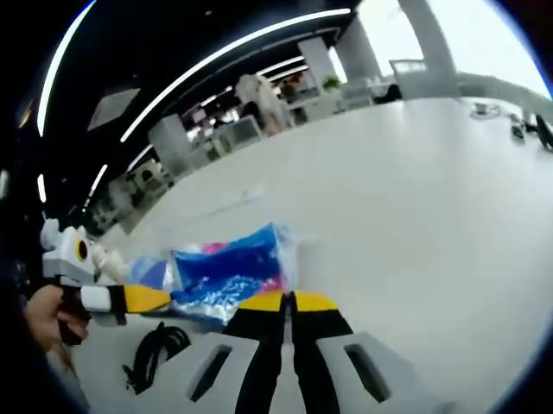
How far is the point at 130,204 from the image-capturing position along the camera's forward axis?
3709 millimetres

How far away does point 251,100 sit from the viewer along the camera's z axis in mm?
2112

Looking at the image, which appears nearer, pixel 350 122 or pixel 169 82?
pixel 350 122

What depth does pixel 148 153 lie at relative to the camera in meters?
4.295

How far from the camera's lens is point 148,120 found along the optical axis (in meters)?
3.846

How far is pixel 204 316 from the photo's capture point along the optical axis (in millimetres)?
133

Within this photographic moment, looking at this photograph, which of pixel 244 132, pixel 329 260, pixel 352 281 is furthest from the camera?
pixel 244 132

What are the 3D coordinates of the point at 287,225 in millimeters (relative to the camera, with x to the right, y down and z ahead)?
(3, 19, 234)

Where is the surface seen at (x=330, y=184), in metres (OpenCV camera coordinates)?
(0.069, -0.040, 0.273)

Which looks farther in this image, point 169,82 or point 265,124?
point 169,82

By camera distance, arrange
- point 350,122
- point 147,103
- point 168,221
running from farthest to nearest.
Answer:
point 147,103 > point 350,122 > point 168,221

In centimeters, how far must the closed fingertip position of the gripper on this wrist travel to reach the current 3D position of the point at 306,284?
2.9

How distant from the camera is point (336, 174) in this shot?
0.289 meters

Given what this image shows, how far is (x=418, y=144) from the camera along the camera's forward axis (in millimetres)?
266

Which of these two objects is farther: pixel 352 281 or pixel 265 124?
pixel 265 124

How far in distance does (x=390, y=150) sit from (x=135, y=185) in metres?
5.672

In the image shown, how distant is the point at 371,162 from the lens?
0.280m

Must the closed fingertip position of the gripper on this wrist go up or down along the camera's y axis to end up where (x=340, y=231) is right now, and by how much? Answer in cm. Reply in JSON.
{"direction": "up", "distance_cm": 3.3}

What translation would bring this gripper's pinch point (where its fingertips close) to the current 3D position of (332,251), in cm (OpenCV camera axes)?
(3.5, -1.5, 4.5)

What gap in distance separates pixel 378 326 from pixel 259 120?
251.9 centimetres

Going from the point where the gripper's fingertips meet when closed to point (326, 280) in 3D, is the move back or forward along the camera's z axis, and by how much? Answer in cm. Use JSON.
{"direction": "forward", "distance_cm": 2.1}

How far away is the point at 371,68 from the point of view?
2.818 metres

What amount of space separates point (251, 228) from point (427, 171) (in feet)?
0.895

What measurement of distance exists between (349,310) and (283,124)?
2571mm

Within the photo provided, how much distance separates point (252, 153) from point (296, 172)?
1.240 feet

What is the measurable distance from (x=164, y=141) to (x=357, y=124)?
18.862 feet

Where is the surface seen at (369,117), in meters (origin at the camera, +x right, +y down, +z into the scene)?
(0.284, -0.314, 0.517)
